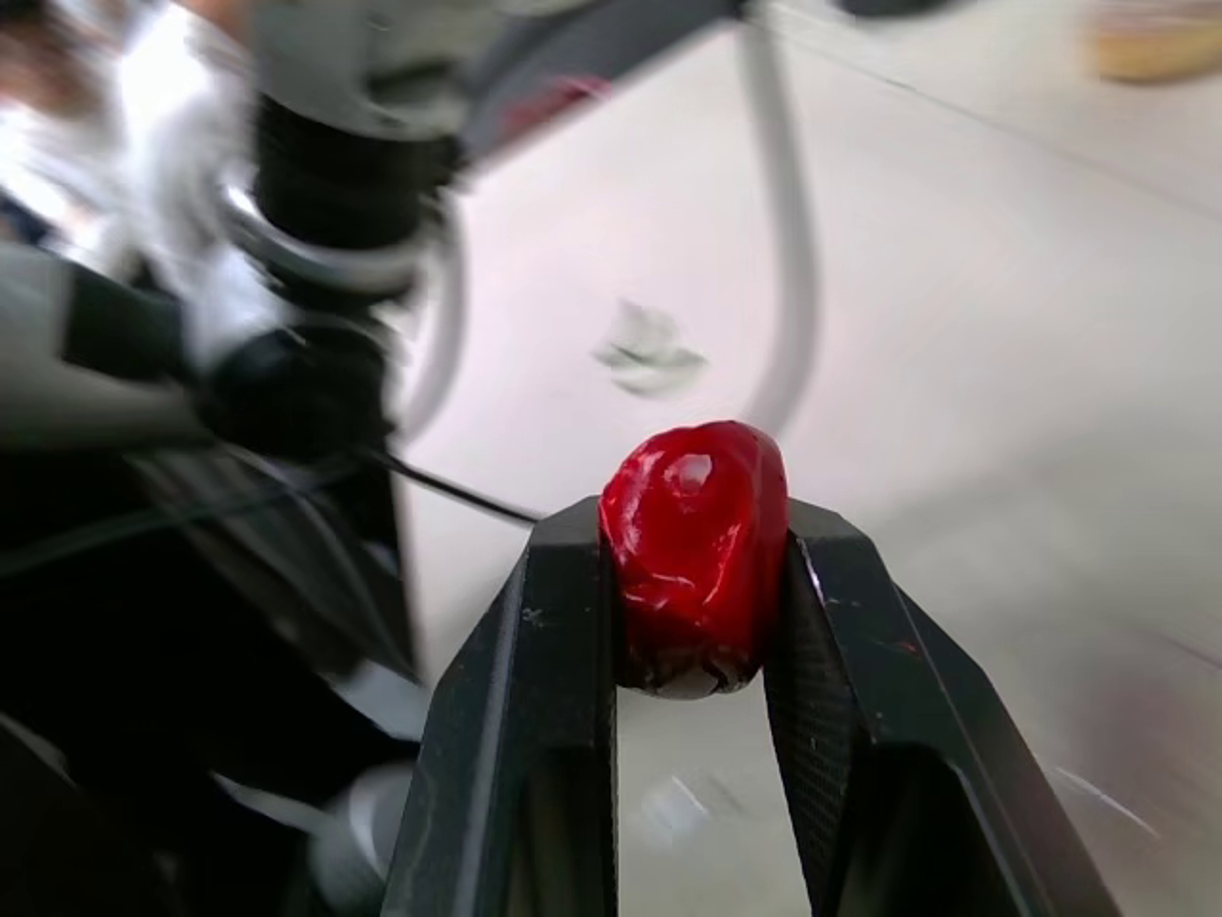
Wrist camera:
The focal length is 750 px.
The single red cherry is how far from the camera in cm? Roughly is fine.

around 7 centimetres

Would a 3 centimetres slot accommodate the single red cherry widthwise?

yes

real length of the single red cherry in cm? Roughly is fine.

around 3 centimetres

